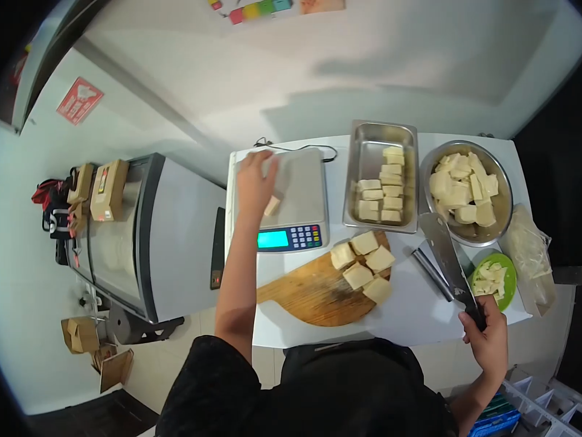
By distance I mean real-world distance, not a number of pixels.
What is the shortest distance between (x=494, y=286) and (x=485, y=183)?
0.825 feet

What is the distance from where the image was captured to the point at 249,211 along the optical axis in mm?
373

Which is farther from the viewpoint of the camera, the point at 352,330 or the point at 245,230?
the point at 352,330

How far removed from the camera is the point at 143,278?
695mm

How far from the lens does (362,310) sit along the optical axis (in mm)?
448

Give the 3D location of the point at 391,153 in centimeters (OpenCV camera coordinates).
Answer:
(24.1, -16.5, 49.3)

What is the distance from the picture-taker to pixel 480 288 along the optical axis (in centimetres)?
36.1

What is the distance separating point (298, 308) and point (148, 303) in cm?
63.9

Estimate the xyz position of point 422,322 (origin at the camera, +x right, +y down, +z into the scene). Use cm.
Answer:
(37.8, 30.1, 51.6)

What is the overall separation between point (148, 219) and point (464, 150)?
103.2 centimetres

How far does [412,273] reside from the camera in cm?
45.9

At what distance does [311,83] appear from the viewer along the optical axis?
0.55m

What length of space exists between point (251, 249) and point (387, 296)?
0.30m

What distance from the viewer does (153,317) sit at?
722 mm

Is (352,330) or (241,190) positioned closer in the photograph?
(241,190)

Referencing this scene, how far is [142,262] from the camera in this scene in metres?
0.69

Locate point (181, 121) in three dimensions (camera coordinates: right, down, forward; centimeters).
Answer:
(-40.7, -35.5, 69.2)

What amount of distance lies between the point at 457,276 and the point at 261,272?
1.438 ft

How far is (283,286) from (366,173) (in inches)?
13.15

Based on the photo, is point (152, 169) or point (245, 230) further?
point (152, 169)

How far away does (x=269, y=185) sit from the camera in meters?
0.40
